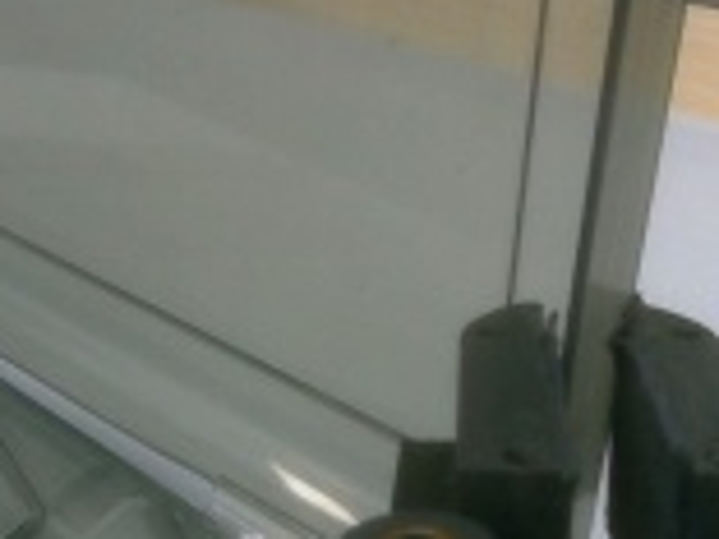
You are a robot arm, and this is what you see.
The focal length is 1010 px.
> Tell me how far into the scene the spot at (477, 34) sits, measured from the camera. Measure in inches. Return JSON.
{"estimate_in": 3.4}
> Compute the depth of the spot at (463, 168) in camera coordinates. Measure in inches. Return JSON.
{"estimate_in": 3.7}
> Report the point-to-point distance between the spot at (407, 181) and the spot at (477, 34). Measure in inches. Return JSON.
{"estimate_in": 0.7}
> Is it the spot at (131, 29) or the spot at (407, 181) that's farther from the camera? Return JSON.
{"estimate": "spot at (131, 29)"}
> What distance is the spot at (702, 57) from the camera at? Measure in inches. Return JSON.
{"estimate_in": 12.3}
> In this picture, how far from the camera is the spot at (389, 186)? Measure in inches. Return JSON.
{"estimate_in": 3.9}
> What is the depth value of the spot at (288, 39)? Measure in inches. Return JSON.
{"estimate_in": 4.1}
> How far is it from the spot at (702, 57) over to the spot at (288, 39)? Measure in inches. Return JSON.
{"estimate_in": 9.6}
